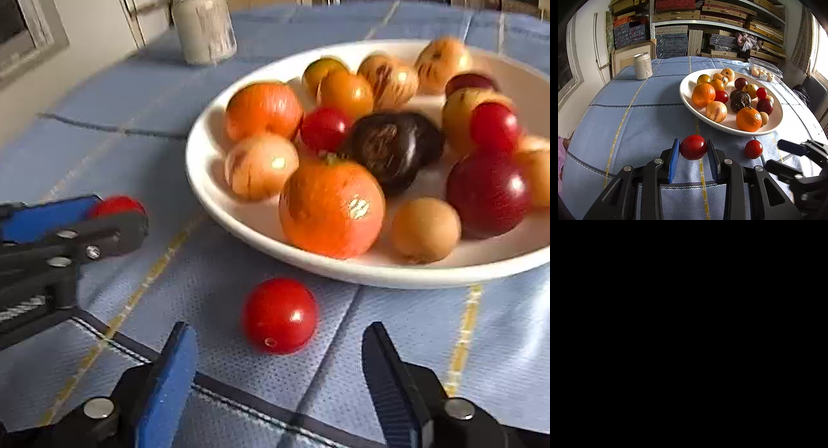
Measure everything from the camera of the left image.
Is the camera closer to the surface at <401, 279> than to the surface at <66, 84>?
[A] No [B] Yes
B
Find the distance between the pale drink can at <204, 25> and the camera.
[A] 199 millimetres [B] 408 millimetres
B
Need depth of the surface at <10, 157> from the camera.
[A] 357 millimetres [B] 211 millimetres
A
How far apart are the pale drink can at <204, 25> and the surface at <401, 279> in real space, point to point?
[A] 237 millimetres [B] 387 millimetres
B
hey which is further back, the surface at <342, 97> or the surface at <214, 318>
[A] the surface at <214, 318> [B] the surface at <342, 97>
B
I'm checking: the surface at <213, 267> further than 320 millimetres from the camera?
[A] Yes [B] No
B
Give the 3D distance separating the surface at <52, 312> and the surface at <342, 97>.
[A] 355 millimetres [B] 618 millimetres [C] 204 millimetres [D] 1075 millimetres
C
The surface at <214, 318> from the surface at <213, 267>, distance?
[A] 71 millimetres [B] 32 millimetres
B
